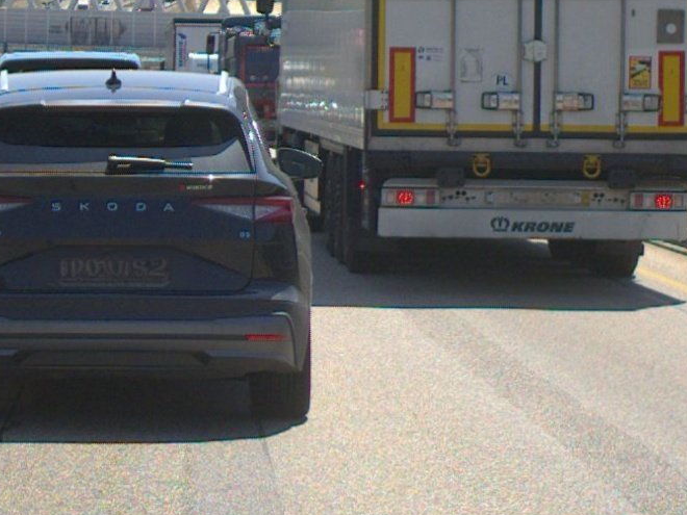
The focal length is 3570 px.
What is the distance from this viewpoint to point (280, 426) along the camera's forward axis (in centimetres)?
1619

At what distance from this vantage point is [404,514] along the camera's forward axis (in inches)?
512

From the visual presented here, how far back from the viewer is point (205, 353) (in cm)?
1514

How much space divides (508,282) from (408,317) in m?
4.61

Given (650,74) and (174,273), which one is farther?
(650,74)

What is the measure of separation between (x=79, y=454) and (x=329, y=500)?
6.13ft

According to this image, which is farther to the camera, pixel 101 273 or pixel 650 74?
pixel 650 74

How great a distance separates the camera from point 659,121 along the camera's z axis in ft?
87.1

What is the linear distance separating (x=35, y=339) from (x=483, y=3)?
11864 mm

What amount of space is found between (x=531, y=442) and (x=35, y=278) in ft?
7.56

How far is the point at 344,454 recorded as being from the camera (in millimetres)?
15051

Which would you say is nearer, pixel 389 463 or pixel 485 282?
pixel 389 463

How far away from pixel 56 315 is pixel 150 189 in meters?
0.66

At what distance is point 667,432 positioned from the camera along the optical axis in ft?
53.5

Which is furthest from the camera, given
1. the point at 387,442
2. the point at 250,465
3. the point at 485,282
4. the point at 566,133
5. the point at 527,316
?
the point at 485,282

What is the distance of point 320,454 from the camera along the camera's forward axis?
49.3 ft

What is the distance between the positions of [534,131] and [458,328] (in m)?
3.76

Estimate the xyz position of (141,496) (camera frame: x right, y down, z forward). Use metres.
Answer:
(-0.76, 0.89, 13.37)

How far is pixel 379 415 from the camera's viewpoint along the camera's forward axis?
16.9m

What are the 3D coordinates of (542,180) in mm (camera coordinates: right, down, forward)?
(1804, -693, 32515)

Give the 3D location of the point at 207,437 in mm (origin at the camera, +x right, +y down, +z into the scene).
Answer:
(-596, 783, 15634)

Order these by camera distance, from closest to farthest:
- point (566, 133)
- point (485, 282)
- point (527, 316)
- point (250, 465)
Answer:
point (250, 465) < point (527, 316) < point (566, 133) < point (485, 282)

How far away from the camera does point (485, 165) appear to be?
26492 mm
